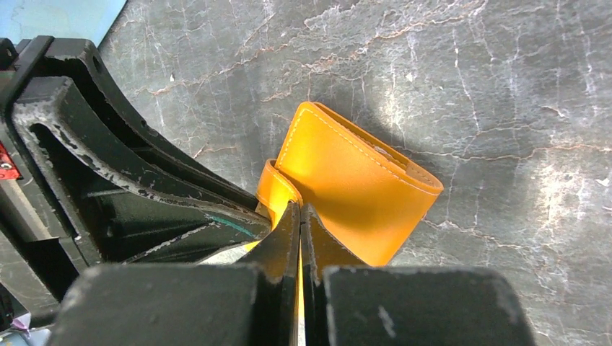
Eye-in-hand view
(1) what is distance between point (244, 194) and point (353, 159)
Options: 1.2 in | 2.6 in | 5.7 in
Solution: 2.6 in
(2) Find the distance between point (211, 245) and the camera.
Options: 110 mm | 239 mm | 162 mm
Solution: 162 mm
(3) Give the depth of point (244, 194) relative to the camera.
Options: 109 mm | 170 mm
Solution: 170 mm
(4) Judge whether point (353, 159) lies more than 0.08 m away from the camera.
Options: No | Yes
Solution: Yes
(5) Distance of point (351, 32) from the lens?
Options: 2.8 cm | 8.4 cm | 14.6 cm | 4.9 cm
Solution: 14.6 cm
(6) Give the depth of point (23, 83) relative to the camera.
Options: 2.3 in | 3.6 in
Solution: 3.6 in
